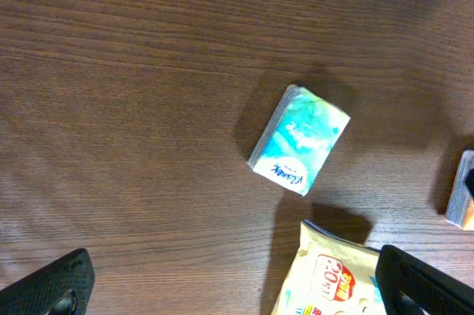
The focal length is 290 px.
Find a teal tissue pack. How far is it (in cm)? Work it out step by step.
Position in the image: (308, 121)
Endpoints: (275, 182), (320, 99)
Span in pixels = sqrt((320 - 275)^2 + (182 - 99)^2) = 94 px
Real span ≈ 7.2 cm
Depth = focal length * real span / span in pixels = 290 * 7.2 / 94 = 22.2 cm
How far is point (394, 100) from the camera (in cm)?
26.1
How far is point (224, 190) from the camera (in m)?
0.252
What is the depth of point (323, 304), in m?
0.246
